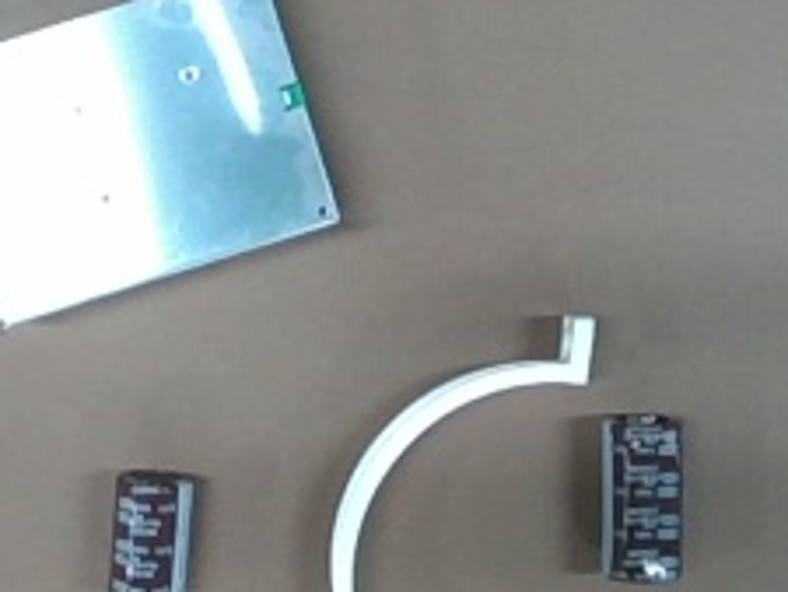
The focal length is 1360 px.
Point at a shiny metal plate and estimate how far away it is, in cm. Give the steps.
Position in the image: (131, 145)
Edge pixels: (91, 16), (171, 274)
Apparent size = sqrt((171 - 91)^2 + (274 - 16)^2) = 270 px
True size ≈ 9.7 cm
Depth = focal length * true size / apparent size = 1360 * 9.7 / 270 = 48.9 cm
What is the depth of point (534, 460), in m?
0.540
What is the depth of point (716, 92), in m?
0.528
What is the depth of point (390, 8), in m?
0.527
